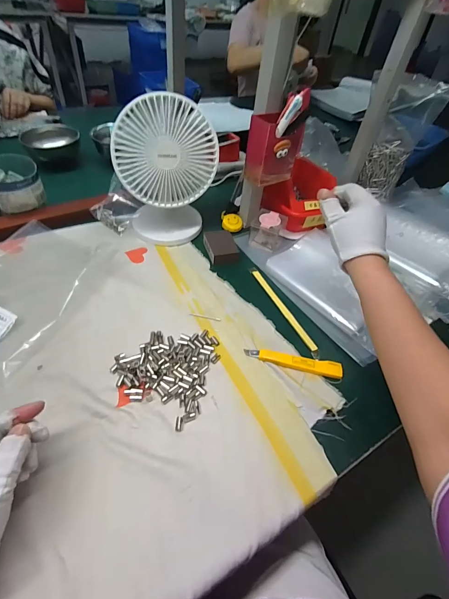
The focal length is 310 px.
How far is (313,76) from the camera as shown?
4.100 feet

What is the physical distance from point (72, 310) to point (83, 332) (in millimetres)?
41

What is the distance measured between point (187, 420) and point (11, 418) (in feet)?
0.578

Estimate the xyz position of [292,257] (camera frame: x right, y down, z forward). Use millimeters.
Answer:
(121, -77, 559)

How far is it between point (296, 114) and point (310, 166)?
0.740ft

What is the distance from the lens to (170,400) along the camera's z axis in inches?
15.17

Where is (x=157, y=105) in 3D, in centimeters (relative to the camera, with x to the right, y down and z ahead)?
(-9.8, -28.3, 44.9)

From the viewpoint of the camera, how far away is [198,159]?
50.7 centimetres

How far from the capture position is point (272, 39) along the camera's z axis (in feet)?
1.410

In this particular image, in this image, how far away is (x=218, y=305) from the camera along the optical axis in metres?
0.496

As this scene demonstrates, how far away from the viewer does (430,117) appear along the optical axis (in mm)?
663

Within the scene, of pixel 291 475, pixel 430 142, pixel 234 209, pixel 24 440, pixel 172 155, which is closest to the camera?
pixel 24 440

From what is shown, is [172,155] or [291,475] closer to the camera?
[291,475]

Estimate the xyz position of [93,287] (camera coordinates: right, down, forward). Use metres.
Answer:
(-0.200, -0.018, 0.474)

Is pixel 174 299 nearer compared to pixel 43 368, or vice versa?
pixel 43 368

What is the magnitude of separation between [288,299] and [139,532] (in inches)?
14.34

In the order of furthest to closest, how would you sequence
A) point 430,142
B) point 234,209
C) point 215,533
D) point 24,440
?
1. point 430,142
2. point 234,209
3. point 215,533
4. point 24,440

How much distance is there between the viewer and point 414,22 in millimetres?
537

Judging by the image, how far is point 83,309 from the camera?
1.488 ft

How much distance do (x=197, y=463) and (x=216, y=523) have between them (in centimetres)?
5.6

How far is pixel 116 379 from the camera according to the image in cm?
39.8

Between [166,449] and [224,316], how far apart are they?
0.204m

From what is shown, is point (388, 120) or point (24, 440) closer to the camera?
point (24, 440)
